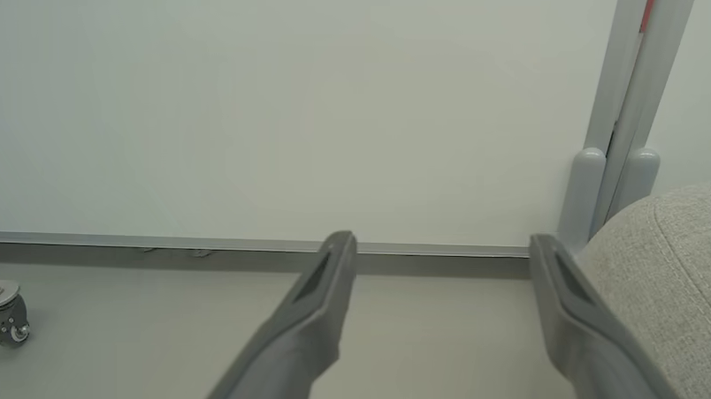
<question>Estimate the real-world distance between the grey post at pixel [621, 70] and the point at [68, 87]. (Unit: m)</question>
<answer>I'd say 0.640 m.</answer>
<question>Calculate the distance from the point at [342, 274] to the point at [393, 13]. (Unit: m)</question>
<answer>Roughly 0.417 m.</answer>
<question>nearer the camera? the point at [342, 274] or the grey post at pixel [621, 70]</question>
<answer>The point at [342, 274], I think.</answer>
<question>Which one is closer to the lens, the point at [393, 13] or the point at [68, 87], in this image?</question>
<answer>the point at [393, 13]</answer>
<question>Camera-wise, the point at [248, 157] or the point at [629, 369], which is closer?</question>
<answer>The point at [629, 369], I think.</answer>
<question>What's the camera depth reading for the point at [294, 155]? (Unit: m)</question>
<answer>0.568 m, roughly.</answer>
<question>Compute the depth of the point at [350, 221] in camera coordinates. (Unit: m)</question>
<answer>Roughly 0.610 m from the viewpoint.</answer>
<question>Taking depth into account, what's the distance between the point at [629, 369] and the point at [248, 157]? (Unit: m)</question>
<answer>Just about 0.551 m.</answer>
